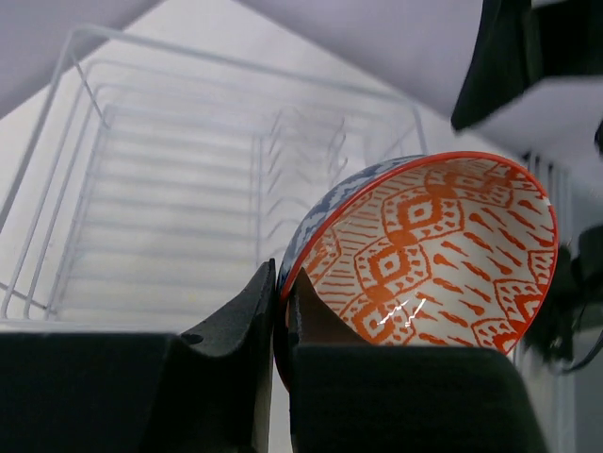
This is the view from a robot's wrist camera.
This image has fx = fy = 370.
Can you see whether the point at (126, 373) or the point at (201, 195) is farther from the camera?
the point at (201, 195)
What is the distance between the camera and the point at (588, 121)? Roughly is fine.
63 cm
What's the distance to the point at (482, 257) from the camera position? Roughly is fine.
17 cm
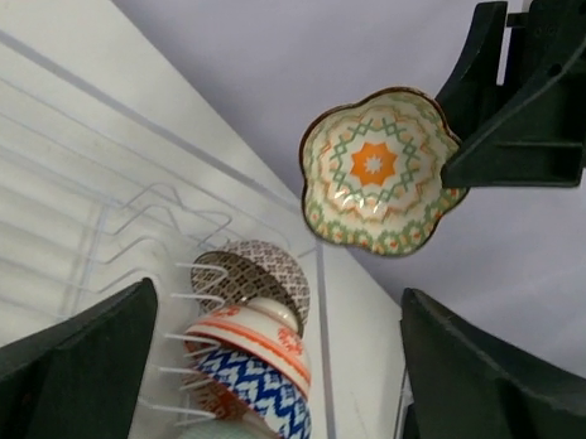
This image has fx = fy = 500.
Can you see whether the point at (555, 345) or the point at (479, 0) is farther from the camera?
the point at (555, 345)
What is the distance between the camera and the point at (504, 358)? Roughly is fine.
9 cm
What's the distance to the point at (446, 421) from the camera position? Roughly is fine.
10 cm
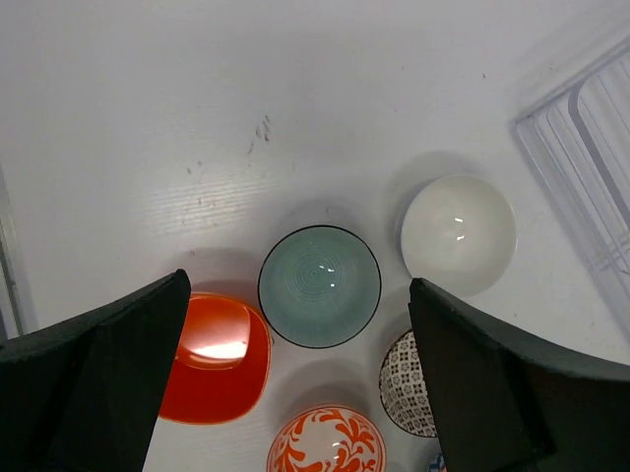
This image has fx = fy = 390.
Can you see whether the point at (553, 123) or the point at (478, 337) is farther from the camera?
the point at (553, 123)
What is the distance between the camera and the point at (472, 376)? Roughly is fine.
9 cm
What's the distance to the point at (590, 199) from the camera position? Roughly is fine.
44 cm
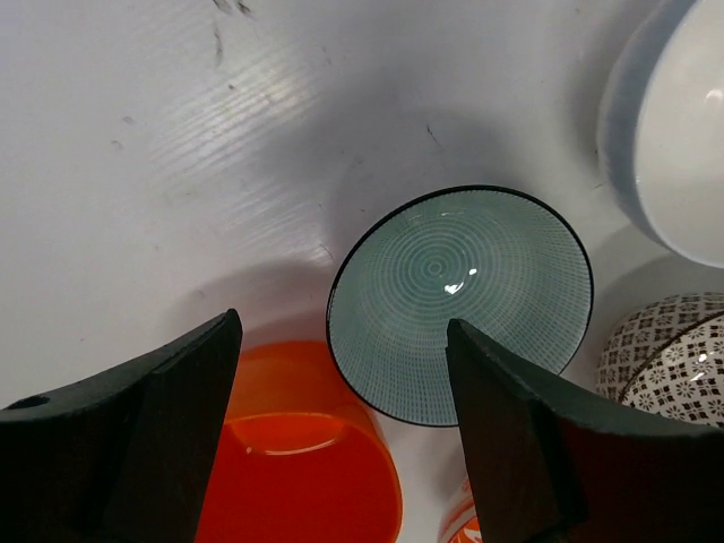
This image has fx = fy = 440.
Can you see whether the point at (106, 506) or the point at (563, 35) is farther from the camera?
the point at (563, 35)
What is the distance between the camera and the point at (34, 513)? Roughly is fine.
6 cm
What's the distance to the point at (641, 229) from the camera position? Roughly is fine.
18 cm
